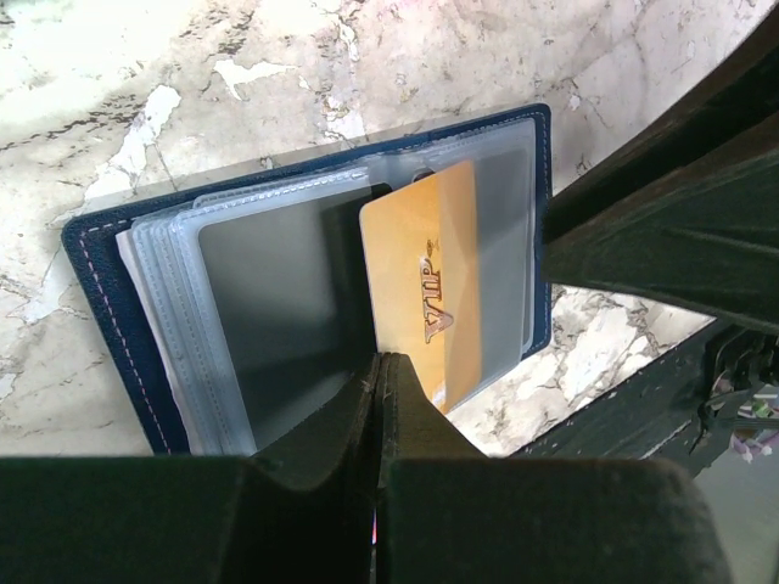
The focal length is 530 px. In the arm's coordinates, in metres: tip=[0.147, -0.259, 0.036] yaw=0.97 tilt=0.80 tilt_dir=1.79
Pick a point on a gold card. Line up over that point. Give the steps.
Gold card: pixel (416, 222)
Where the gripper would land: (353, 345)
Gap right in the image ≈ 0.016 m
Gap up in the image ≈ 0.038 m
Image right, in the arm's axes = (cos(yaw), sin(yaw)) = (cos(0.97), sin(0.97)) = (0.565, 0.825)
Image up, in the arm's axes = (-sin(yaw), cos(yaw)) = (-0.825, 0.565)
Move = gap right · image right + gap up · image up = 0.016 · (0.565, 0.825) + 0.038 · (-0.825, 0.565) = (-0.022, 0.035) m
Target = tip + move = (0.147, -0.259) + (-0.022, 0.035) = (0.125, -0.224) m
Distance to move = √((-0.022)² + 0.035²) = 0.041 m
Lined up before the move (within 0.02 m)? 0.041 ≥ 0.02, so no
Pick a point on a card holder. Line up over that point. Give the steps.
Card holder: pixel (162, 400)
Where the gripper would land: (353, 345)
Gap right in the image ≈ -0.055 m
Gap up in the image ≈ -0.003 m
Image right, in the arm's axes = (cos(yaw), sin(yaw)) = (cos(0.97), sin(0.97)) = (0.565, 0.825)
Image up, in the arm's axes = (-sin(yaw), cos(yaw)) = (-0.825, 0.565)
Move = gap right · image right + gap up · image up = -0.055 · (0.565, 0.825) + (-0.003) · (-0.825, 0.565) = (-0.029, -0.047) m
Target = tip + move = (0.147, -0.259) + (-0.029, -0.047) = (0.118, -0.306) m
Distance to move = √((-0.029)² + (-0.047)²) = 0.055 m
Lined up before the move (within 0.02 m)? 0.055 ≥ 0.02, so no
